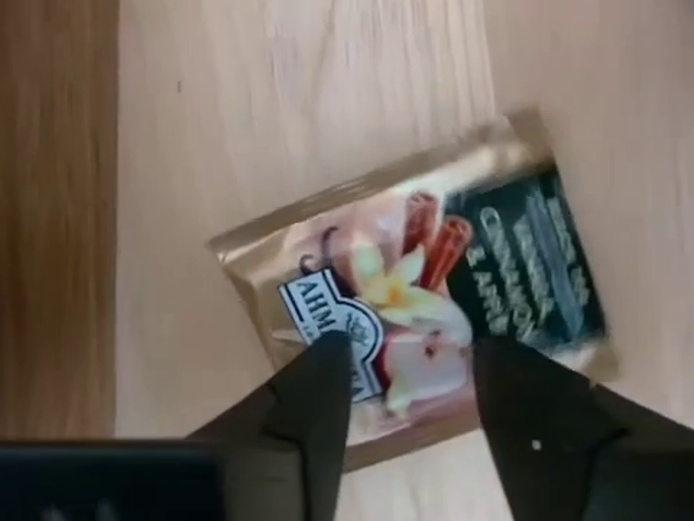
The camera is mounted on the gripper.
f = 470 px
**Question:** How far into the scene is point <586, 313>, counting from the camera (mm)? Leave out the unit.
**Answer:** 90

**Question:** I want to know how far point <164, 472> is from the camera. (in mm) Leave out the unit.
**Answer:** 37

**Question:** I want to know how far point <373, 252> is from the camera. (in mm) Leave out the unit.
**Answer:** 90

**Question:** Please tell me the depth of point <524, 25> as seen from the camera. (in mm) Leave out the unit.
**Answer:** 83

